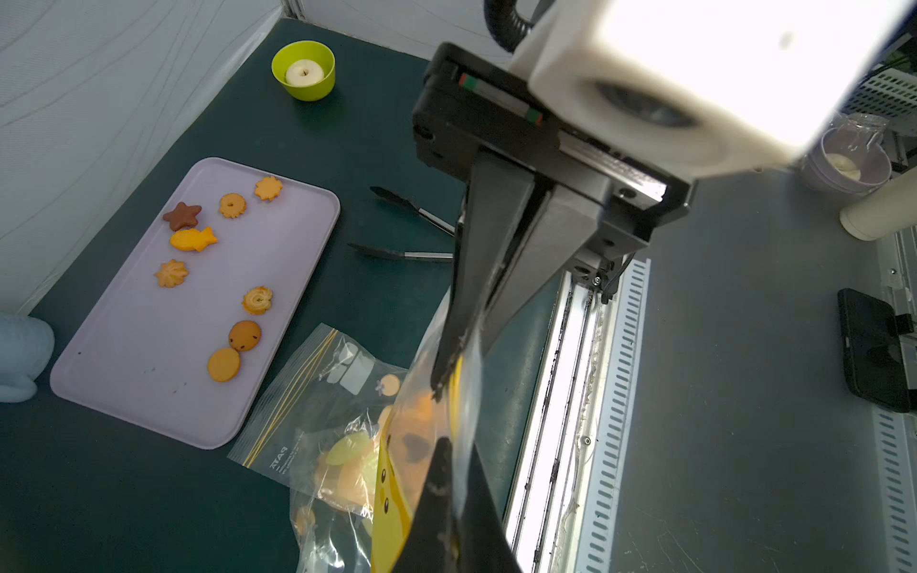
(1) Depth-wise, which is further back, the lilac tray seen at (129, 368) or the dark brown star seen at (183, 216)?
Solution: The dark brown star.
